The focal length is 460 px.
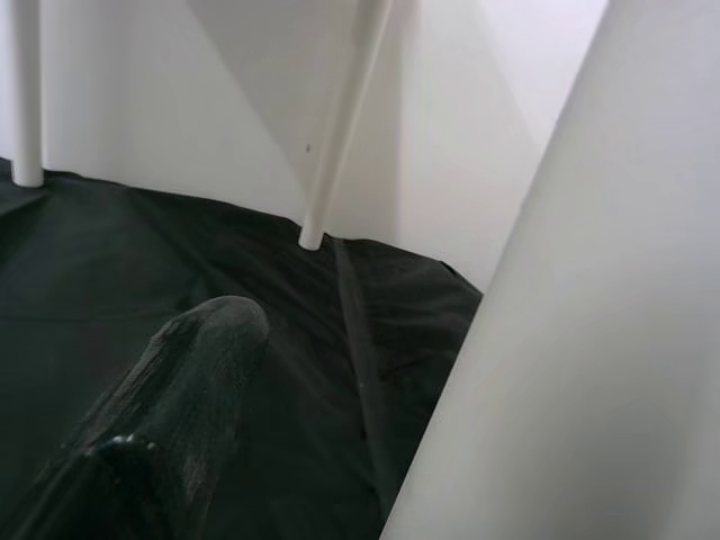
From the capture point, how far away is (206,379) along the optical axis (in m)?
0.07

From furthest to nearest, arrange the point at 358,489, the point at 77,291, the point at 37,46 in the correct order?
the point at 37,46 → the point at 77,291 → the point at 358,489

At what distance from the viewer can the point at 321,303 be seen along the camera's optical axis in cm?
40.3

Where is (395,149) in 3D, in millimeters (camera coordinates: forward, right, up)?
(582, 45, 147)

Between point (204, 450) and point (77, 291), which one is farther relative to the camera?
point (77, 291)

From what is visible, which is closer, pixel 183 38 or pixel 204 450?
pixel 204 450

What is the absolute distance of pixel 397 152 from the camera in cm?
58.5

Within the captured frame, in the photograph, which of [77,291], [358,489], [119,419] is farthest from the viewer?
[77,291]

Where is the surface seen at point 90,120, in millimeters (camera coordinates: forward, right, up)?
(518, -307, 163)

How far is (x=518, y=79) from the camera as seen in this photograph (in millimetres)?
567

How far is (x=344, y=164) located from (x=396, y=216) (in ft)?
0.32

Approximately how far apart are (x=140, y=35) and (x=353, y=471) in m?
0.50

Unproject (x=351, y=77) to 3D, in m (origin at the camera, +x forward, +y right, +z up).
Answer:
(0.498, -0.009, 0.204)

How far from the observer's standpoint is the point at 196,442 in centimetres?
6.6

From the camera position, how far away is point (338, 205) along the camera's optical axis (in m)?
0.60

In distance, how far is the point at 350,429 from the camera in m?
0.26

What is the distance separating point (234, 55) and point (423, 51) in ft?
0.72

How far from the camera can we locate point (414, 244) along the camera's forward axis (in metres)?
0.63

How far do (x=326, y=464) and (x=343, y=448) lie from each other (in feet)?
0.05

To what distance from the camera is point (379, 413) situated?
278 mm

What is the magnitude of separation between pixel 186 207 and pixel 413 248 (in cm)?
29.9

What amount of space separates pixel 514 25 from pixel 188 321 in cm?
59.2

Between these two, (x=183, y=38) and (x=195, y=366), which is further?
(x=183, y=38)
